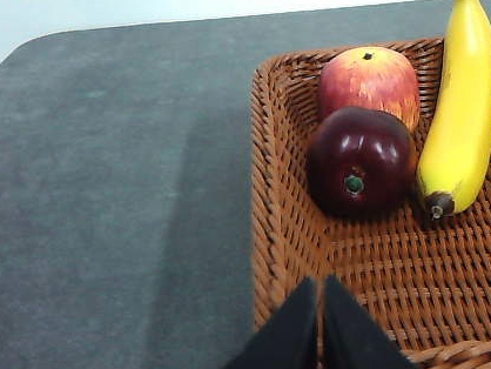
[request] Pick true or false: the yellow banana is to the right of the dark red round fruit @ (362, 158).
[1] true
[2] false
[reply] 1
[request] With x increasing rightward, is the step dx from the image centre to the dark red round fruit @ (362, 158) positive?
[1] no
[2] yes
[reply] 2
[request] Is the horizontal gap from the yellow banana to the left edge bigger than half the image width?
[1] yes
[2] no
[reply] 1
